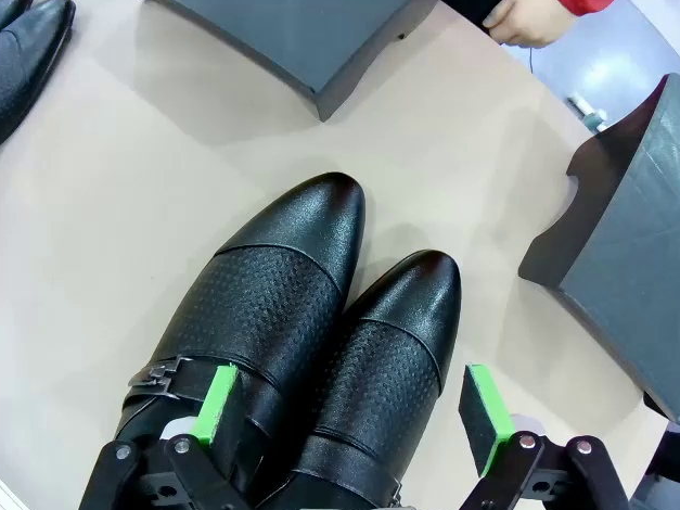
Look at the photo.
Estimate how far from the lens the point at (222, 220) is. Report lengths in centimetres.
25.9 centimetres
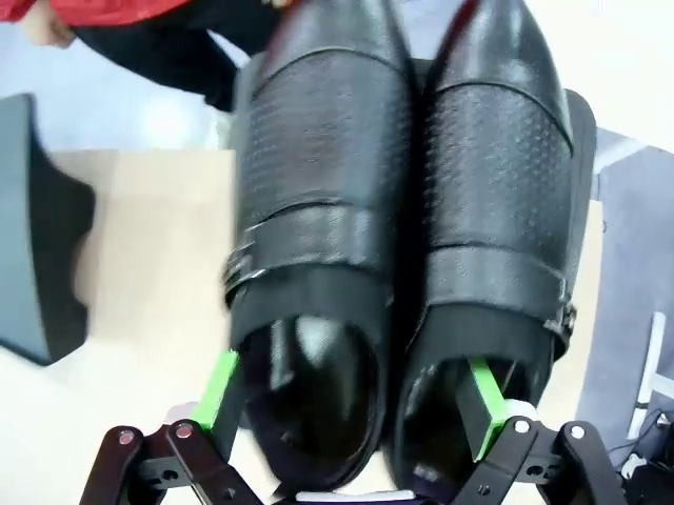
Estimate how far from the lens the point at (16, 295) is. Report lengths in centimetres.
26.1 centimetres
